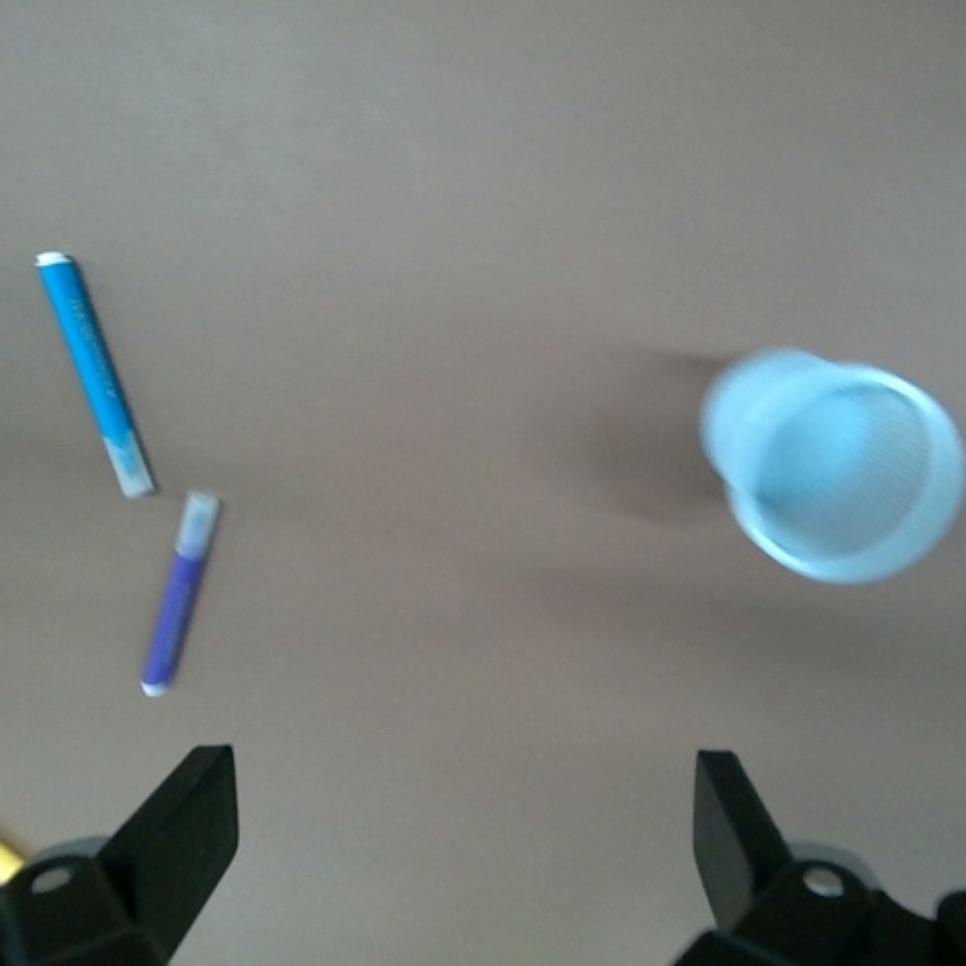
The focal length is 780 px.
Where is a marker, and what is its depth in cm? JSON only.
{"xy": [59, 270], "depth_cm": 40.3}
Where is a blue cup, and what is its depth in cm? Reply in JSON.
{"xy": [836, 457], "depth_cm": 41.2}
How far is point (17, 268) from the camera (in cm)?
41.1
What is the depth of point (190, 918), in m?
0.130
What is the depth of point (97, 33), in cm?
37.8
